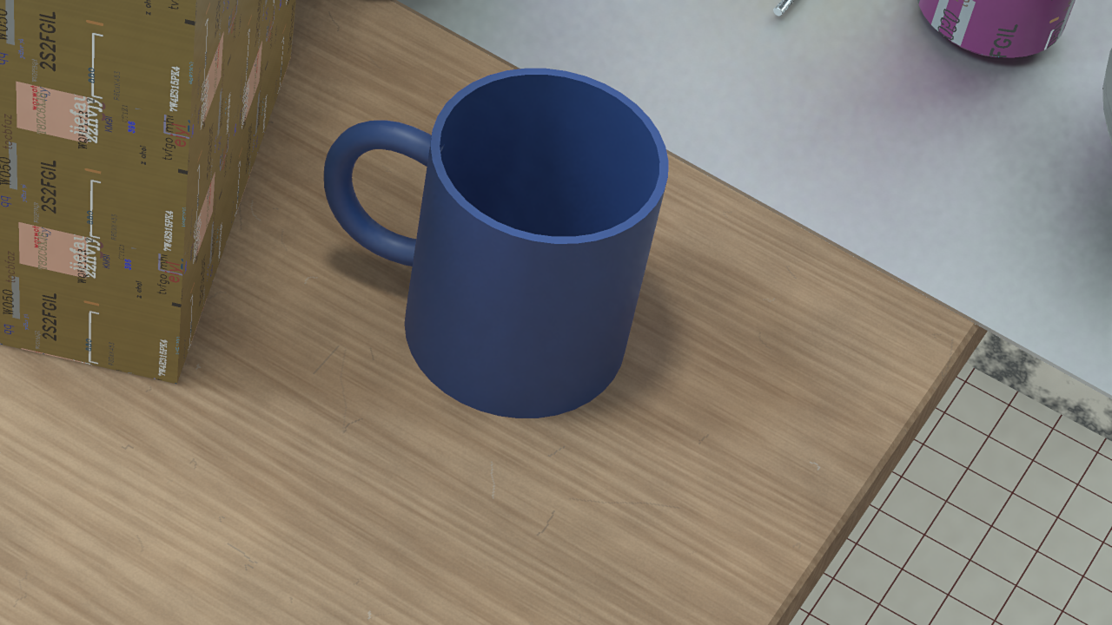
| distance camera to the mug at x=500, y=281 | 0.896 m. |
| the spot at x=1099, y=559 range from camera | 2.034 m. |
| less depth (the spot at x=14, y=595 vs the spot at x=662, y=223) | The spot at x=14, y=595. |
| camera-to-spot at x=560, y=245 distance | 0.879 m. |
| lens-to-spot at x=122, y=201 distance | 0.871 m. |
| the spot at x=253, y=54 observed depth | 0.941 m. |
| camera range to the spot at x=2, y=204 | 0.882 m. |
